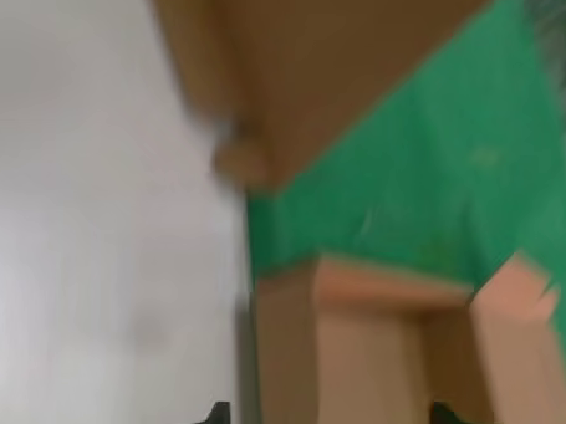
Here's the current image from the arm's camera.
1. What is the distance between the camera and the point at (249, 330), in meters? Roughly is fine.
0.32
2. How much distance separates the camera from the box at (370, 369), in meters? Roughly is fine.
0.36
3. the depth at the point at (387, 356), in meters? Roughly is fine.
0.38
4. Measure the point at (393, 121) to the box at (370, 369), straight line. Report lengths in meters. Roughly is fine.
0.26
